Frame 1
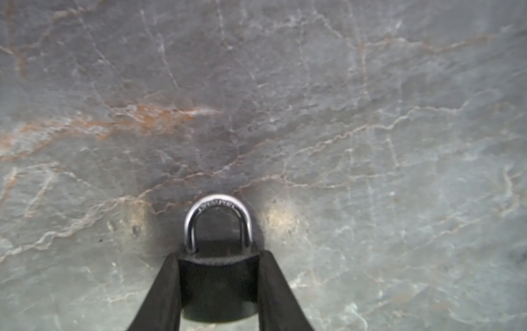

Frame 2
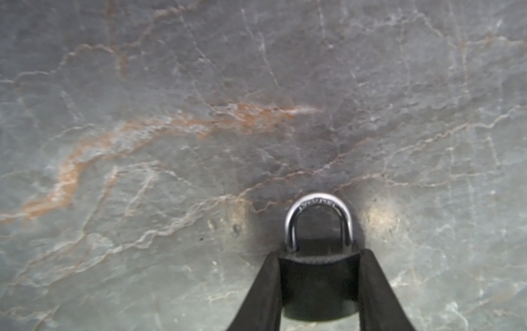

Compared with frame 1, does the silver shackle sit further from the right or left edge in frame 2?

left

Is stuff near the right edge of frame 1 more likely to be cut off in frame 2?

yes

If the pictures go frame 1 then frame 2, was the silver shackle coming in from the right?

no

